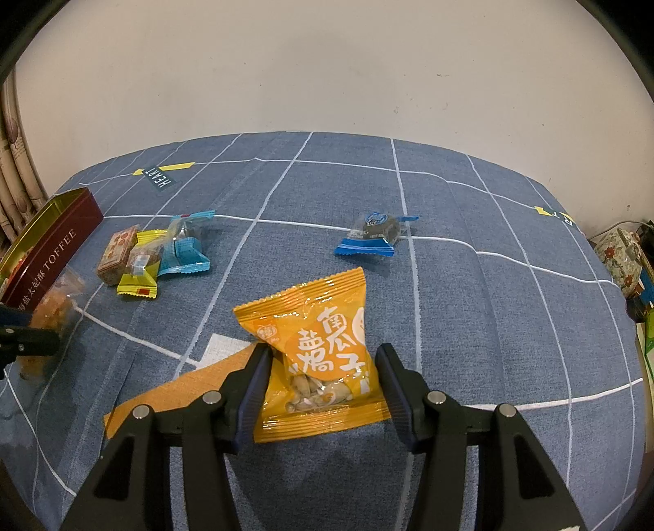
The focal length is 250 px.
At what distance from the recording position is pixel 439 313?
0.142m

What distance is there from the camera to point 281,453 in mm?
94

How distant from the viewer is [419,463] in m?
0.088

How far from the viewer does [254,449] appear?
9.5cm

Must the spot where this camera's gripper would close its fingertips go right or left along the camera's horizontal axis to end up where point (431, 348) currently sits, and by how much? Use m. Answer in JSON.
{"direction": "right", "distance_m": 0.060}

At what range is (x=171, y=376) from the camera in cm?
11.5

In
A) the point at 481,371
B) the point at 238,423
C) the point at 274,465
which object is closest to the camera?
the point at 238,423

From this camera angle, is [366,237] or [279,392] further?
[366,237]

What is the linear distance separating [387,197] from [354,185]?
0.037 meters

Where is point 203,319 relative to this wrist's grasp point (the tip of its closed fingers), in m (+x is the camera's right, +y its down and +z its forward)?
(-0.074, -0.013, 0.011)

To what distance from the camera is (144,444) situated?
4.6 centimetres

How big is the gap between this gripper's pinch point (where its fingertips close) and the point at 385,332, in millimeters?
35

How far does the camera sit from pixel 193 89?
1.011 feet

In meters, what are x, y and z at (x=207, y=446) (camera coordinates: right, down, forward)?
(-0.031, 0.044, 0.051)

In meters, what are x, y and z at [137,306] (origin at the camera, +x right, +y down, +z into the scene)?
(-0.132, 0.018, 0.144)

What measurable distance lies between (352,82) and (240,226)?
0.289 meters

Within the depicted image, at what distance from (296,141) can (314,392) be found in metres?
0.342

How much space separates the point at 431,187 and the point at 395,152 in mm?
99

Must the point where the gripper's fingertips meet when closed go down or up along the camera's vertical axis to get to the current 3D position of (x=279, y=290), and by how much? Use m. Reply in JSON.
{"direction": "up", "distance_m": 0.031}

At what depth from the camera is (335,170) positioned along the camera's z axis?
263 millimetres

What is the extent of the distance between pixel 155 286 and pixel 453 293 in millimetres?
203

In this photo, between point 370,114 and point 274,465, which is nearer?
point 274,465

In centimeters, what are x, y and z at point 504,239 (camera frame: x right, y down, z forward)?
(17.3, -4.0, 19.1)

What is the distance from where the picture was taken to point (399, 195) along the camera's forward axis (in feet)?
0.750

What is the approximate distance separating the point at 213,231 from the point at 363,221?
4.91 inches

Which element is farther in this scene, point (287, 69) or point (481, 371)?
point (287, 69)

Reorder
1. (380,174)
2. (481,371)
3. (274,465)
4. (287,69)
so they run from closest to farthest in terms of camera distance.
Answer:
(274,465), (481,371), (380,174), (287,69)
